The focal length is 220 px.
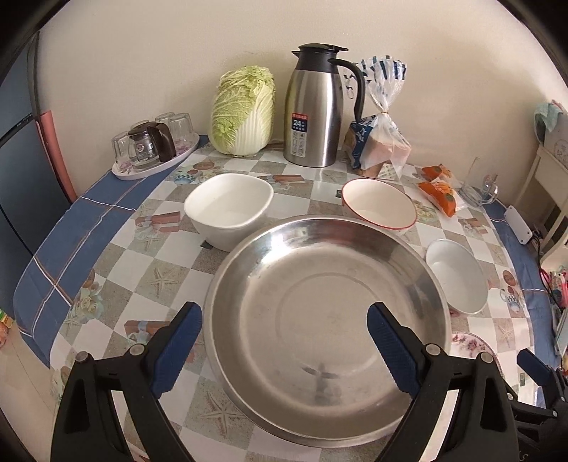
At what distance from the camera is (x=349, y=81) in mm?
344

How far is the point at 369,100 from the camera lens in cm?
34.5

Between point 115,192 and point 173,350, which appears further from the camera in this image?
point 115,192

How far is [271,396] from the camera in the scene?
0.15 m

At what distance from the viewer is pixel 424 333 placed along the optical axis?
0.18m

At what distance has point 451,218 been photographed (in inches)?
14.35

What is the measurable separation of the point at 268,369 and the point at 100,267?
0.31m

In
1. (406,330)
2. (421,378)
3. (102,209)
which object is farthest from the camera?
(102,209)

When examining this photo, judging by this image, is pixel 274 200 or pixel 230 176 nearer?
pixel 230 176

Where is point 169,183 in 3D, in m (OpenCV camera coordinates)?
(-0.242, -0.128, 0.406)

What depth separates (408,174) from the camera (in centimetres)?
47.2

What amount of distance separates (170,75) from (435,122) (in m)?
0.78

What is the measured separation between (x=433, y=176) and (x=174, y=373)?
1.992ft

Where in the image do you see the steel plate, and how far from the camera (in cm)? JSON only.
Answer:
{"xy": [327, 320], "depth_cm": 20.3}

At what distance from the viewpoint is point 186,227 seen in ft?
1.06

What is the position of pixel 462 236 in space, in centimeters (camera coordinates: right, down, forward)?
(36.1, -1.5, 32.9)

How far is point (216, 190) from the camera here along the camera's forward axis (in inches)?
12.38

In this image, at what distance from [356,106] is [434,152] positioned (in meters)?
0.32
